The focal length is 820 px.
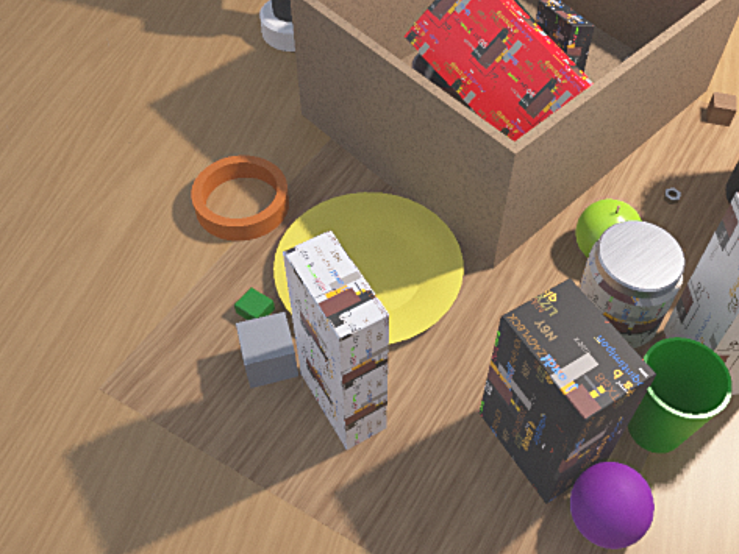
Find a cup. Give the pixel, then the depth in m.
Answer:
(683,389), 0.705 m

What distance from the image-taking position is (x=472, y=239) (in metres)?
0.822

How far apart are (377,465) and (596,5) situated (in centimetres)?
66.4

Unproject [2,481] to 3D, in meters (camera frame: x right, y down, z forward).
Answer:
(-0.296, 0.166, 0.709)

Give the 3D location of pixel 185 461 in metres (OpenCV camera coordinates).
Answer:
(-0.153, 0.154, 0.716)

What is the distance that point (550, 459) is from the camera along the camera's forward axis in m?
0.635

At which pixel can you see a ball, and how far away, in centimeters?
(611, 504), 62.0 centimeters

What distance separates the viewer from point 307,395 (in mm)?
748

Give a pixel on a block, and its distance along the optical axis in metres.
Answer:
(267, 350), 0.725 metres

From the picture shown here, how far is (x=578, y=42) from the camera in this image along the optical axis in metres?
0.845

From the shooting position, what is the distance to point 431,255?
82.4 centimetres

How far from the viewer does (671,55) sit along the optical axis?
806 mm

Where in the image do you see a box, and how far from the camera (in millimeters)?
[339, 337], 564 millimeters

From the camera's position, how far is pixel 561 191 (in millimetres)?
826

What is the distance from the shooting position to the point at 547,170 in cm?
76.3

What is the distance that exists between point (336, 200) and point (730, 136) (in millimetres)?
476

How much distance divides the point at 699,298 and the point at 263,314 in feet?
1.301

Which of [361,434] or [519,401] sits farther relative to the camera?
[361,434]

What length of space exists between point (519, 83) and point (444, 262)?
191mm
